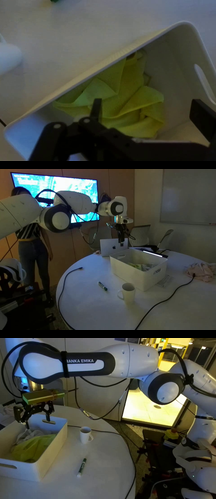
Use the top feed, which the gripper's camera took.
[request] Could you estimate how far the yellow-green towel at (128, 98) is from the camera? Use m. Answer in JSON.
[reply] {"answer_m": 0.376}
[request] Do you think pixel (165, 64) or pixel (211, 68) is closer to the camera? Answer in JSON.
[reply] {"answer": "pixel (211, 68)"}
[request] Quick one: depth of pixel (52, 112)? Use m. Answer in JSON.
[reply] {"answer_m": 0.452}
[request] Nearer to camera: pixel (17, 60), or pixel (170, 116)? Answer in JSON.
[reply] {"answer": "pixel (17, 60)"}
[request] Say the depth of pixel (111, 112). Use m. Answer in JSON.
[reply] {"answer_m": 0.367}
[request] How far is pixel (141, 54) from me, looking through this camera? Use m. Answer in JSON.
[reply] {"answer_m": 0.387}
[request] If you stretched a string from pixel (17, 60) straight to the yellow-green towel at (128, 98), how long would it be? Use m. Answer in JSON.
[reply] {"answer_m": 0.273}
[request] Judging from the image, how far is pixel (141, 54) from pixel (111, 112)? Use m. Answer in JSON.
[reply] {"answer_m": 0.154}
